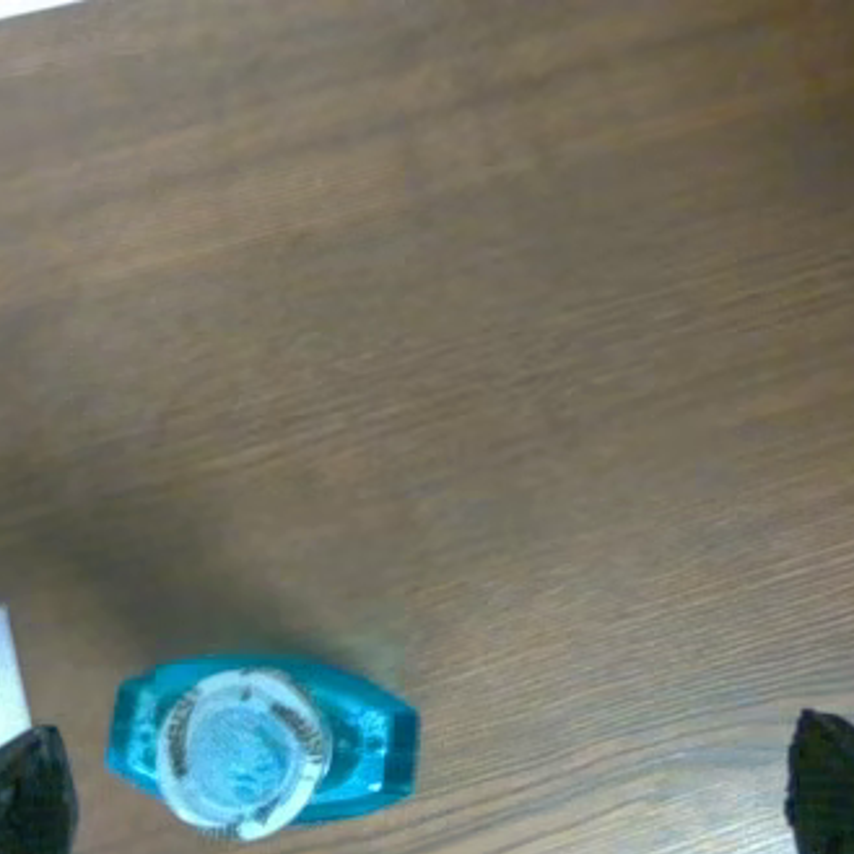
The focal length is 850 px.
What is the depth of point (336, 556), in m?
0.344
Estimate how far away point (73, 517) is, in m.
0.343
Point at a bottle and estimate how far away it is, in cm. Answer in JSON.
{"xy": [268, 743], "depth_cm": 15.8}
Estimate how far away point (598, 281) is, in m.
0.380
